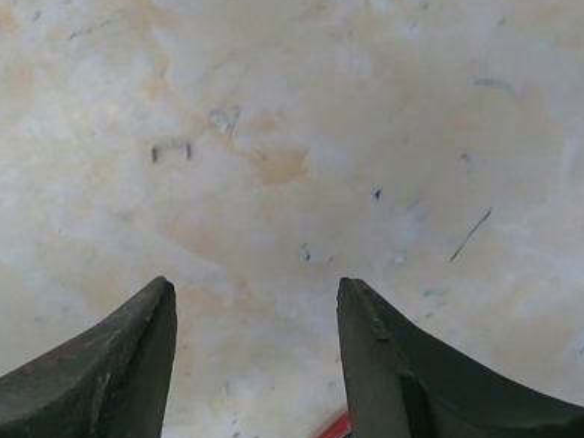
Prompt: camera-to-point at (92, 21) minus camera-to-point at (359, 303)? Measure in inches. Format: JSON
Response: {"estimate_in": 3.1}

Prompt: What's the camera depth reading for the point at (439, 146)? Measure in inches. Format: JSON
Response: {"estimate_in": 8.6}

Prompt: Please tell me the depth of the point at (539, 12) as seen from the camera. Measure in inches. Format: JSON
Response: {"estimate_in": 8.3}

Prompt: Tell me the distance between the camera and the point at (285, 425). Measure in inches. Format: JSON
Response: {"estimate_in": 9.1}

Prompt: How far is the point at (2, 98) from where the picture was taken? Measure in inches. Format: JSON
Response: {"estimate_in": 8.1}

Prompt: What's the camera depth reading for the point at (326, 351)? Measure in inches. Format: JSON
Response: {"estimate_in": 9.0}

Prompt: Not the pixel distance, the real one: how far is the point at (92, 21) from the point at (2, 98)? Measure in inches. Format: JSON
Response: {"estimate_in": 1.7}

